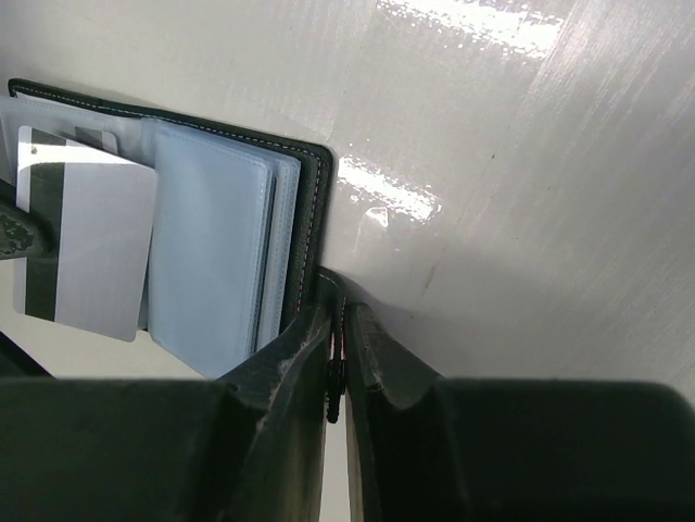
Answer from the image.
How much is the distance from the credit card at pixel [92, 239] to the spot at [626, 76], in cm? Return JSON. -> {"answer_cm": 19.1}
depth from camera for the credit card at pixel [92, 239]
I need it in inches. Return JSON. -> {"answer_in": 6.9}
